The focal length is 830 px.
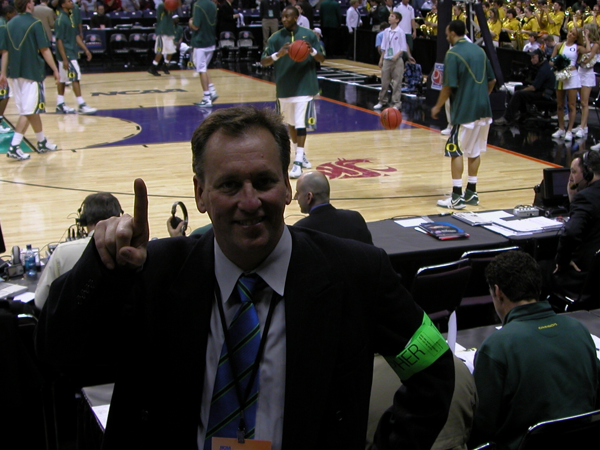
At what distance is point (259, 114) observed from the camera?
1732 mm

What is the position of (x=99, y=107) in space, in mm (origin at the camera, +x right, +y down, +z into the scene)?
(-3291, -1937, 13745)

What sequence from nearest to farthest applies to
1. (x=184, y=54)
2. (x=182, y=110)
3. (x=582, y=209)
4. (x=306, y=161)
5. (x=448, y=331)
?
(x=448, y=331)
(x=582, y=209)
(x=306, y=161)
(x=182, y=110)
(x=184, y=54)

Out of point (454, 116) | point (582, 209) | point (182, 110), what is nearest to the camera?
point (582, 209)

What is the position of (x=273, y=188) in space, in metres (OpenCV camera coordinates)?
(-0.05, -0.07, 1.69)

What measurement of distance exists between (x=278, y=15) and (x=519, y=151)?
11.7m

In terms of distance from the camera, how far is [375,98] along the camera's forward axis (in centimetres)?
1475

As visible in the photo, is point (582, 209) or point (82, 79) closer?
point (582, 209)

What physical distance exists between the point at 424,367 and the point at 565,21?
1667 centimetres

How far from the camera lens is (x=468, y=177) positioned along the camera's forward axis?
8548mm

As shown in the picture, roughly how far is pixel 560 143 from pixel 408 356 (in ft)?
34.0

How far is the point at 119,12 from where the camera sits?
20869 millimetres

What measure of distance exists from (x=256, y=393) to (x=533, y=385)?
1.77 m

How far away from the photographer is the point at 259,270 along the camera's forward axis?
1700 millimetres

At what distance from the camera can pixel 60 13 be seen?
43.2 feet

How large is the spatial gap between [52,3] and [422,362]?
15785 millimetres

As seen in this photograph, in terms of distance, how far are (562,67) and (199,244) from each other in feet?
34.4

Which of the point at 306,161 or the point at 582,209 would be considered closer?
the point at 582,209

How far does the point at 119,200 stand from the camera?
843 centimetres

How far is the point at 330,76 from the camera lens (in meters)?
17.8

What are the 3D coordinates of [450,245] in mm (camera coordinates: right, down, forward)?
(1023, 141, 5644)

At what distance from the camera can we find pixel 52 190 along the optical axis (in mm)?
8646
